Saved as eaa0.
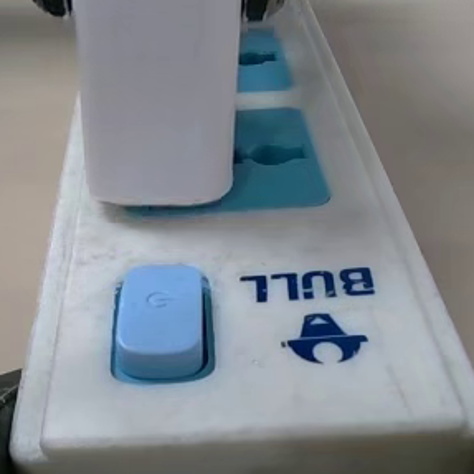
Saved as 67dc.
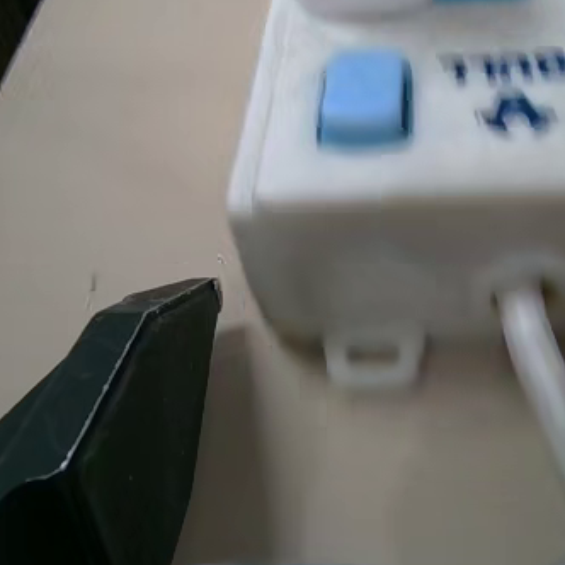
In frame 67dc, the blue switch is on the right.
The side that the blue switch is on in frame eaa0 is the left.
